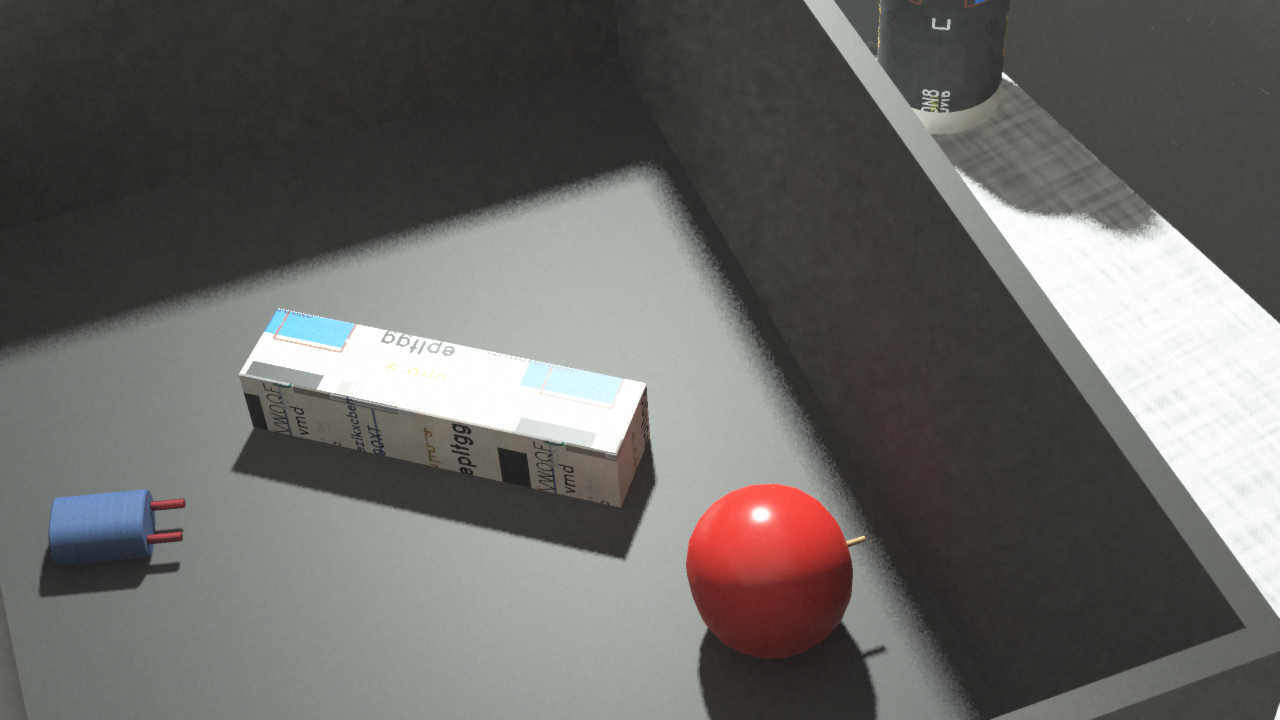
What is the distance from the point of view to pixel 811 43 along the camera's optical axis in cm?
84.7

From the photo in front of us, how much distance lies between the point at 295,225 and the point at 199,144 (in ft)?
0.23

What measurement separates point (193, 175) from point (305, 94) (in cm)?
7.4

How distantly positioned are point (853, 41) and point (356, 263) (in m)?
0.34

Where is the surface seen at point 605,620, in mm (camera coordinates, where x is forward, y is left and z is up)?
(905, 15, -112)

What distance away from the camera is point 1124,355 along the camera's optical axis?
99.9 centimetres

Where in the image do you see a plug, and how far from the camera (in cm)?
(107, 527), 92.6 cm

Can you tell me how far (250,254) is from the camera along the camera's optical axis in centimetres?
107.0

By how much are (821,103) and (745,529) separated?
17.6 cm

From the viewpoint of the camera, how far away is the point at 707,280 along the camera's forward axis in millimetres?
1042

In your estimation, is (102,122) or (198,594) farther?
(102,122)

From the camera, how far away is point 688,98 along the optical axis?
1048 mm

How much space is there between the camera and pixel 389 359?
3.161ft

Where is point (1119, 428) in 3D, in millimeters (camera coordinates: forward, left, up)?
(682, -155, -22)

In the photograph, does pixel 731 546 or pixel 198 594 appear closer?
pixel 731 546

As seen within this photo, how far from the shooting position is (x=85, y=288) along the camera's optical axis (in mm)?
1059

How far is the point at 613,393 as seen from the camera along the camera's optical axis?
0.94 m
